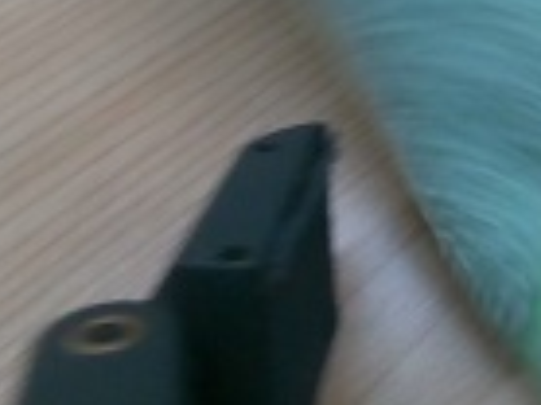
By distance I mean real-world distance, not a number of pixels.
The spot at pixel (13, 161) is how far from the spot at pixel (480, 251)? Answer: 7.2 centimetres
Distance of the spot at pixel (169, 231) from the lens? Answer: 12.6 centimetres
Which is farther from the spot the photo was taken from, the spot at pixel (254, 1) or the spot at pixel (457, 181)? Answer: the spot at pixel (254, 1)
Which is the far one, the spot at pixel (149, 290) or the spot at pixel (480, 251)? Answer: the spot at pixel (149, 290)
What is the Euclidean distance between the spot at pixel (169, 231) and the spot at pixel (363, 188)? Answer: 2.9 centimetres
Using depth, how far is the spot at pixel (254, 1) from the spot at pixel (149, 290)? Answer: 5.0 centimetres
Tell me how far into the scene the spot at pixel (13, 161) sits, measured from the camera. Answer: 13.4 centimetres
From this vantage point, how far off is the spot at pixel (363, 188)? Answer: 11.7 centimetres
